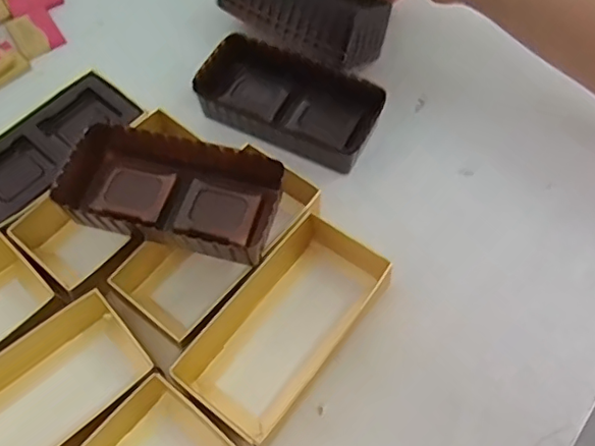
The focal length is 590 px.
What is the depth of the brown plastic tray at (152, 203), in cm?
31.9
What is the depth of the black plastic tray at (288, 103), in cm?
38.5
